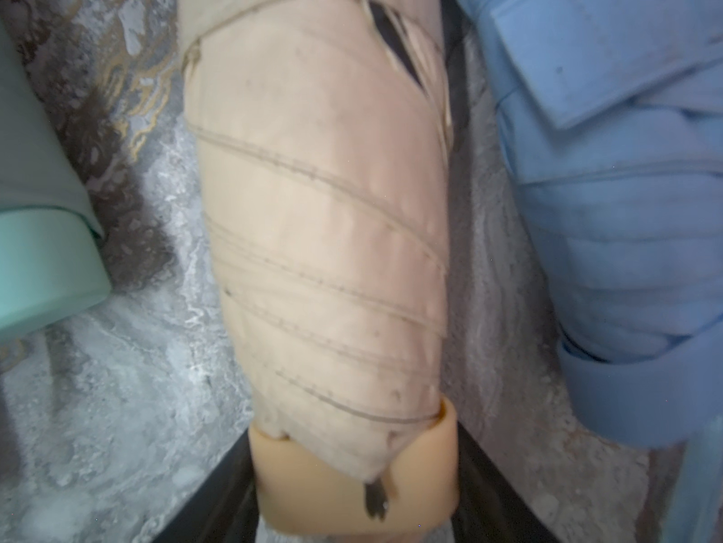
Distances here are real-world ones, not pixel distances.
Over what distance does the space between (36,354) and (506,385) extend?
0.161 m

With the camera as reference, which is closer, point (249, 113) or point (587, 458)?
point (249, 113)

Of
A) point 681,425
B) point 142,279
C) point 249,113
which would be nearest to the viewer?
point 249,113

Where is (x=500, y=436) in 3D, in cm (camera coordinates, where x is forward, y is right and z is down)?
(11.1, 4.9, 5.5)

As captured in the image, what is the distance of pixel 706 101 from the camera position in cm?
6.4

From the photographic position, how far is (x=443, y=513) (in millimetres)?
74

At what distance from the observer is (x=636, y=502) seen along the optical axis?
11.6cm

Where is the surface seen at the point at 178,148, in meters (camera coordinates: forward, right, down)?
(0.097, -0.060, -0.038)

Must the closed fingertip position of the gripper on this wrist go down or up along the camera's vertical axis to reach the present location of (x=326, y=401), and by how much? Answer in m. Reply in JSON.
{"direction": "up", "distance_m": 0.025}

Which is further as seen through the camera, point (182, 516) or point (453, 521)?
point (453, 521)

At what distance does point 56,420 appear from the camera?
0.101m

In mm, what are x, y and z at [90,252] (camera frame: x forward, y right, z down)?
(81, -75, -5)

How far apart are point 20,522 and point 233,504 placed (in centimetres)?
10.0

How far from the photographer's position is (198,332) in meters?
0.102

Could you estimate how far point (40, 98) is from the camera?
0.306ft

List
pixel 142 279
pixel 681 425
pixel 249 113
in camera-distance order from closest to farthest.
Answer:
1. pixel 249 113
2. pixel 681 425
3. pixel 142 279

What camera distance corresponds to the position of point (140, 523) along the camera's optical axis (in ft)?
0.345

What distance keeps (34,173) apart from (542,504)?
18.3cm

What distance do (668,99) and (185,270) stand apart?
0.425 ft

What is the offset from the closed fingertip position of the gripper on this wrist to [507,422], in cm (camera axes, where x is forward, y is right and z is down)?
(1.4, 5.4, 0.1)

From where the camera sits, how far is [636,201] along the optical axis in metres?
0.067

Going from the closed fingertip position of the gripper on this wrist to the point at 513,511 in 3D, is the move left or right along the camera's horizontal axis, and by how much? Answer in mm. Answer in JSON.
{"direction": "right", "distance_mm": 34}

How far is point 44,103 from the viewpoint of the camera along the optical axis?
9.3 centimetres

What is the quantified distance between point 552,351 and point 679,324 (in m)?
0.038

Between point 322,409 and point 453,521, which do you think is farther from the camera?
point 453,521

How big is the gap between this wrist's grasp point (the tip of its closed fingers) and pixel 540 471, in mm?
71
